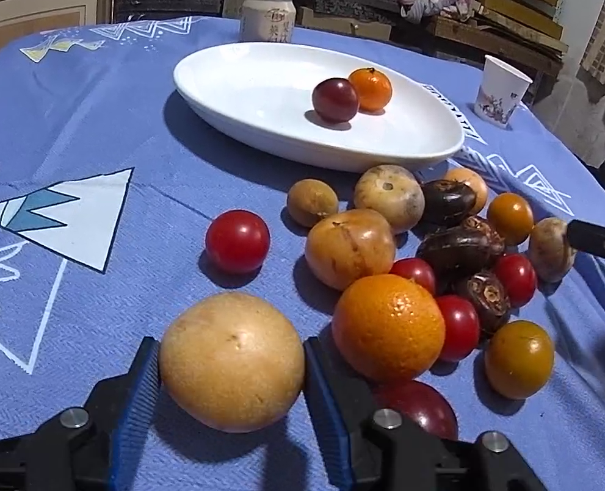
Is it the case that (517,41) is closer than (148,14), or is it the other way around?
(148,14)

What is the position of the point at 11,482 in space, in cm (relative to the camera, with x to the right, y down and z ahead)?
(-5.6, 4.9, 4.7)

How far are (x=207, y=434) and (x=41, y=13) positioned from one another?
142.0 centimetres

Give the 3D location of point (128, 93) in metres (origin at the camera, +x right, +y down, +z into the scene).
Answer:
(-0.158, -0.147, 0.305)

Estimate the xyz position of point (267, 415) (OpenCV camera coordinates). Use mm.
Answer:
(-9, 49, 101)

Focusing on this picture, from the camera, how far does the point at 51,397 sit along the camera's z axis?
0.11 meters

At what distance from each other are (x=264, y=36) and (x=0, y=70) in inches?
13.35

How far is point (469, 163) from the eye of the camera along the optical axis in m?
0.32

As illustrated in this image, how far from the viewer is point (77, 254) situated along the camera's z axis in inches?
6.57

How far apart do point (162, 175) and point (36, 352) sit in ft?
0.45

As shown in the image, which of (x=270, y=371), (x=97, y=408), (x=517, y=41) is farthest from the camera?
(x=517, y=41)

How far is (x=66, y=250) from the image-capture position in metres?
0.17

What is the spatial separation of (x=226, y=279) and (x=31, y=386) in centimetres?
10.3

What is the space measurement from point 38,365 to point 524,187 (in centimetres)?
36.8

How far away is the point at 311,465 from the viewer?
123 millimetres

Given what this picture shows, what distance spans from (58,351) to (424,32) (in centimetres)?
153.3

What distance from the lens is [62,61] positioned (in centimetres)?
35.3

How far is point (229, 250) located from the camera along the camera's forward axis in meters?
0.17

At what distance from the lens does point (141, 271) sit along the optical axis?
0.555 ft

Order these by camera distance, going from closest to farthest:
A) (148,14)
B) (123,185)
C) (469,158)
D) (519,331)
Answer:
(519,331)
(123,185)
(469,158)
(148,14)

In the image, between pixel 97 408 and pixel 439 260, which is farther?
pixel 439 260

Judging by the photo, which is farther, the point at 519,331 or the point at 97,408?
the point at 519,331

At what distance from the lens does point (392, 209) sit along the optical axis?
20.6 cm
